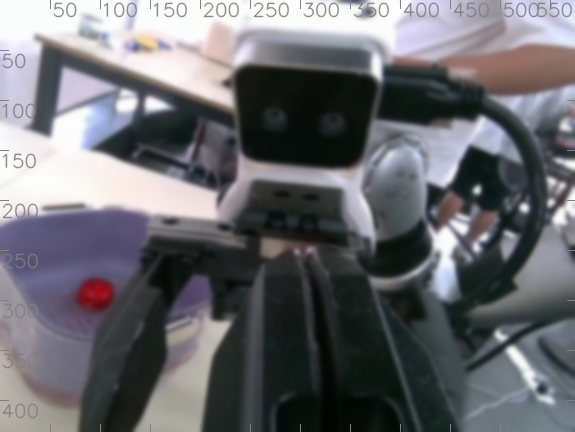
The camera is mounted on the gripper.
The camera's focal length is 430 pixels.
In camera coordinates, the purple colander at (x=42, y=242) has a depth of 34.7cm.
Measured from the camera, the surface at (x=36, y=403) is 27.5cm away.
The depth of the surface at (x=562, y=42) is 77.1cm.
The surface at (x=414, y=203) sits 24.9cm from the camera.
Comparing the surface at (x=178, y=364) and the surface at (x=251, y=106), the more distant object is the surface at (x=178, y=364).
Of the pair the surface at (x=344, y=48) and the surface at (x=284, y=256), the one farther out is the surface at (x=344, y=48).
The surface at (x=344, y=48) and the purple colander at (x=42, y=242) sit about 32.6cm from each other.
